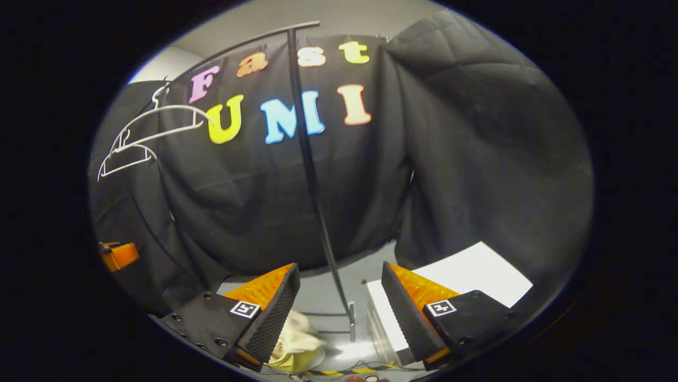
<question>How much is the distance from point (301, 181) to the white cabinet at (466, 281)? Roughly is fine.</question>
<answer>1008 mm</answer>
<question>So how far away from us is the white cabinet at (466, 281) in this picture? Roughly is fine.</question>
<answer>367 mm</answer>
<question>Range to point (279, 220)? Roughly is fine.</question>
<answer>1078 mm</answer>
